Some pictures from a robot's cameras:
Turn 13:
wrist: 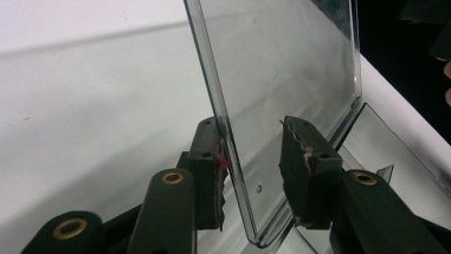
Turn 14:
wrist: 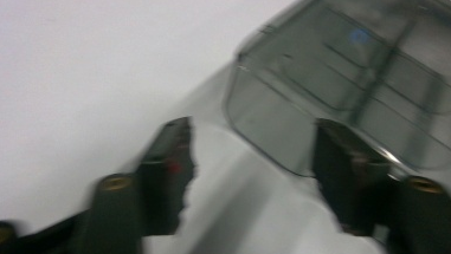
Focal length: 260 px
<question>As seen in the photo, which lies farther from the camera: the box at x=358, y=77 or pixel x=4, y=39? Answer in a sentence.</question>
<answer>The more distant is the box at x=358, y=77.</answer>
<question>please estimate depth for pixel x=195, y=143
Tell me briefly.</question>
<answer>5.5 inches from the camera.</answer>
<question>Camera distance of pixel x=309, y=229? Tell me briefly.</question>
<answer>Maybe 5.0 inches.</answer>
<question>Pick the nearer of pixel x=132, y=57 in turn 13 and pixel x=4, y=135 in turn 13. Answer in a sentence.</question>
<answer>Pixel x=4, y=135 in turn 13 is nearer.</answer>
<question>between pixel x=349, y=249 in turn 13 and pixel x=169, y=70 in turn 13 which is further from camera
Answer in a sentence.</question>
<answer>Pixel x=169, y=70 in turn 13 lies farther out.</answer>
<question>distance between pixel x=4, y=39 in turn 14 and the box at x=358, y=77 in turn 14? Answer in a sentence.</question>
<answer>They're about 9.2 inches apart.</answer>
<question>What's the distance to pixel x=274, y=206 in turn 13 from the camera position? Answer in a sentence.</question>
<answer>It's about 4.2 inches away.</answer>
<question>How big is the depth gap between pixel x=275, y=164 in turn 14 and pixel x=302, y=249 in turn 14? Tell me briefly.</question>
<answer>Roughly 0.8 inches.</answer>
